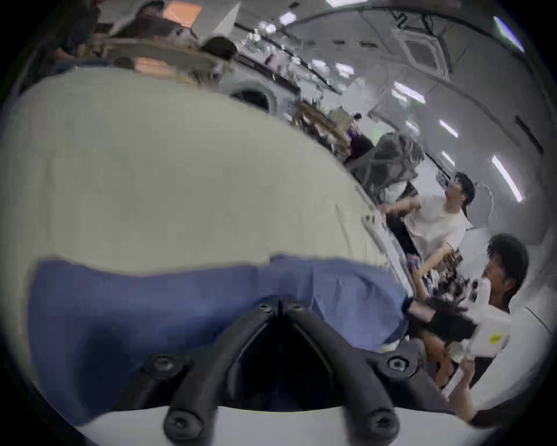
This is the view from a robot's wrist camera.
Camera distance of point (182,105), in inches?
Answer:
12.1
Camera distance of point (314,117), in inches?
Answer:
47.2
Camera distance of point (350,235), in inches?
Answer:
14.2
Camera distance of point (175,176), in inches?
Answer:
6.6
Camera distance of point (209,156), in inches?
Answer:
9.2
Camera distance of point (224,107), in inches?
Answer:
18.6
